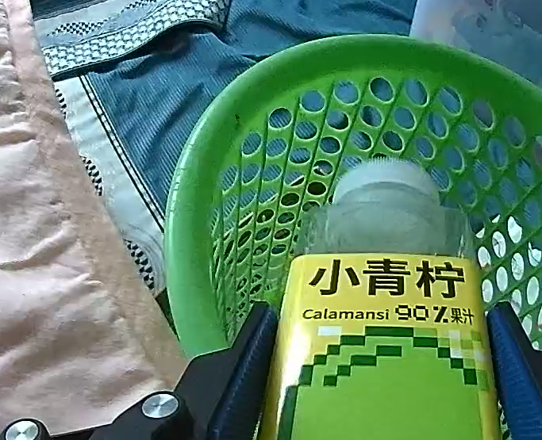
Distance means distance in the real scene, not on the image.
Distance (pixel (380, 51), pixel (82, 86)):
49.2 centimetres.
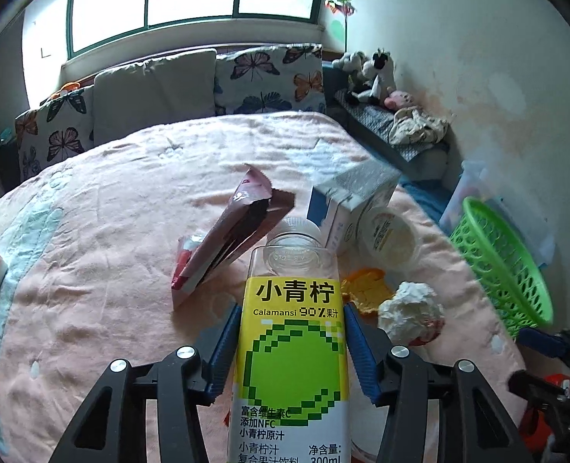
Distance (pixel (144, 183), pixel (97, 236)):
10.0 centimetres.
